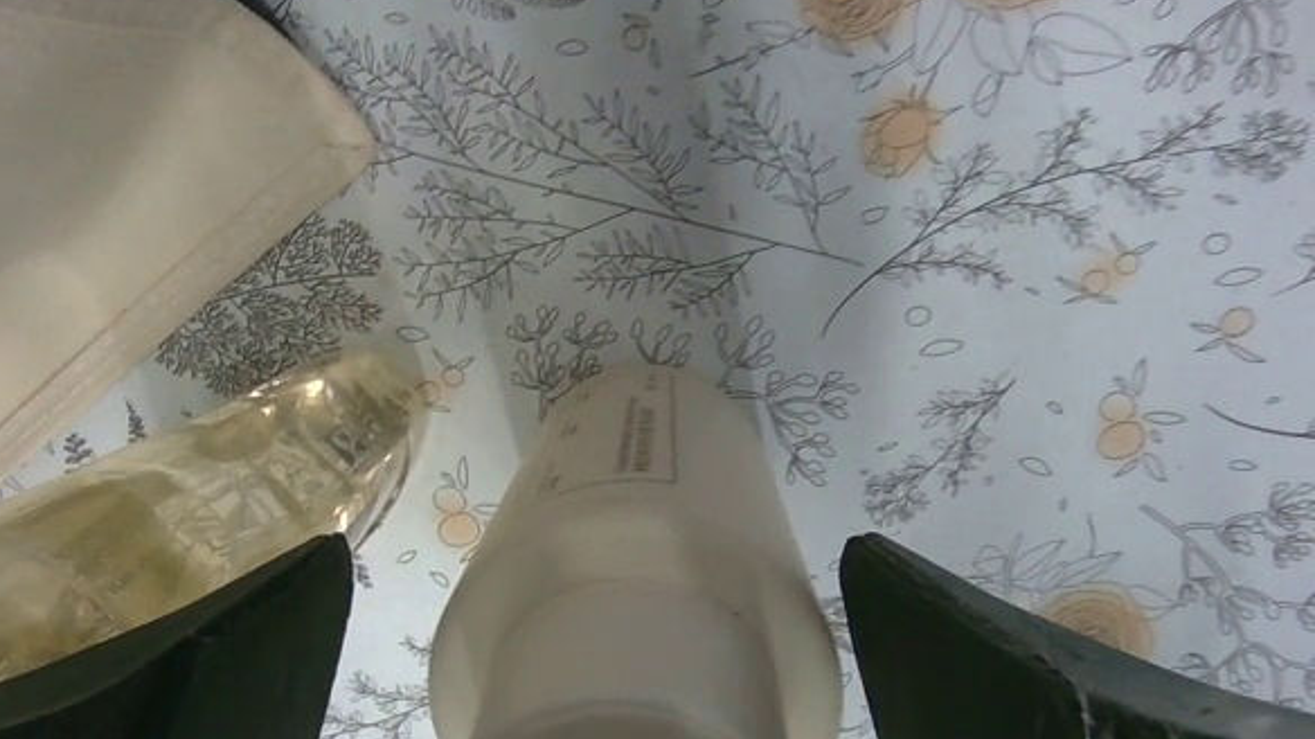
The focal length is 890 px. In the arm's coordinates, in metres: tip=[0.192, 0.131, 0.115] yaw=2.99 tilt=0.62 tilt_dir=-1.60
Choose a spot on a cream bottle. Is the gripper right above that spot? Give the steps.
Cream bottle: at (640, 683)
Where the gripper would land: (598, 555)
Gap right in the image ~ 0.010 m
Gap up in the image ~ 0.002 m
Image right, in the arm's axes = (cos(yaw), sin(yaw)) = (cos(2.99), sin(2.99)) = (-0.989, 0.151)
Image up, in the arm's axes = (-sin(yaw), cos(yaw)) = (-0.151, -0.989)
Move = gap right * image right + gap up * image up = 0.010 * (-0.989, 0.151) + 0.002 * (-0.151, -0.989) = (-0.010, 0.000) m
New position = tip + move = (0.192, 0.131) + (-0.010, 0.000) = (0.182, 0.131) m
Distance to move = sqrt((-0.010)**2 + 0.000**2) = 0.010 m
Lined up (within 0.02 m)? 0.010 < 0.02, so yes
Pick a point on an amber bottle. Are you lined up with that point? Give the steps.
Amber bottle: at (145, 526)
Where the gripper would land: (598, 555)
Gap right in the image ~ -0.067 m
Gap up in the image ~ 0.011 m
Image right, in the arm's axes = (cos(yaw), sin(yaw)) = (cos(2.99), sin(2.99)) = (-0.989, 0.151)
Image up, in the arm's axes = (-sin(yaw), cos(yaw)) = (-0.151, -0.989)
Move = gap right * image right + gap up * image up = -0.067 * (-0.989, 0.151) + 0.011 * (-0.151, -0.989) = (0.065, -0.021) m
New position = tip + move = (0.192, 0.131) + (0.065, -0.021) = (0.257, 0.110) m
Distance to move = sqrt(0.065**2 + (-0.021)**2) = 0.068 m
Lined up (within 0.02 m)? 0.068 >= 0.02, so no
